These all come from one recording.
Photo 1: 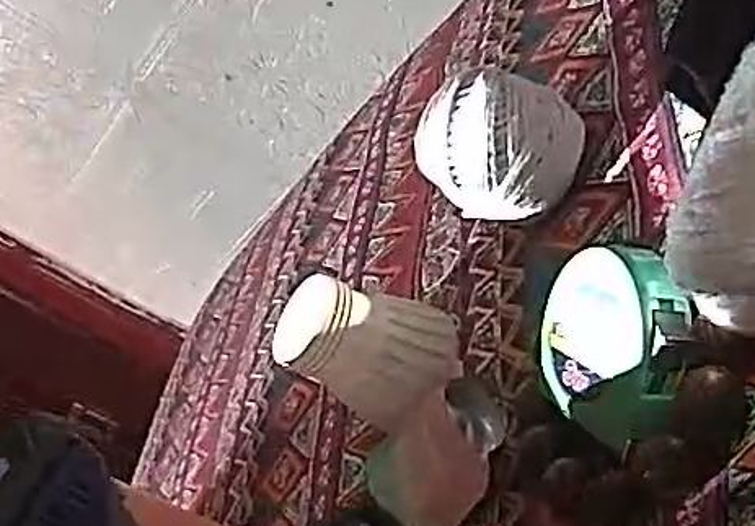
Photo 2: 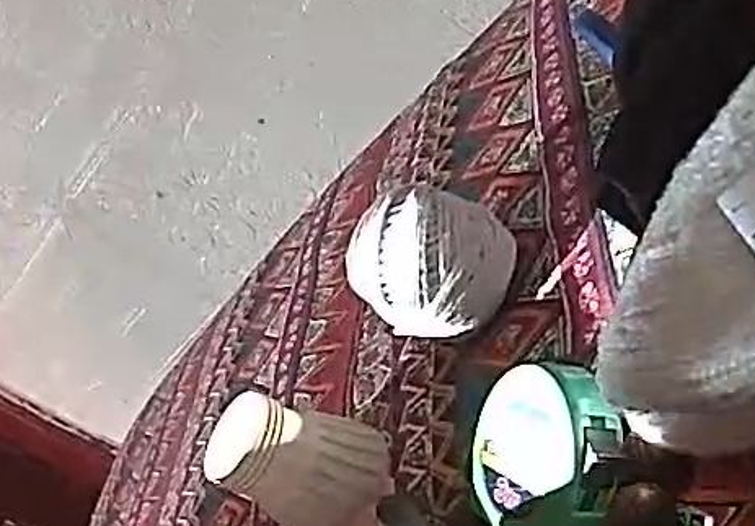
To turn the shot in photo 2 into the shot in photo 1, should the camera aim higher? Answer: no
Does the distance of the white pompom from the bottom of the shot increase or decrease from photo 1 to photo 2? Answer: decrease
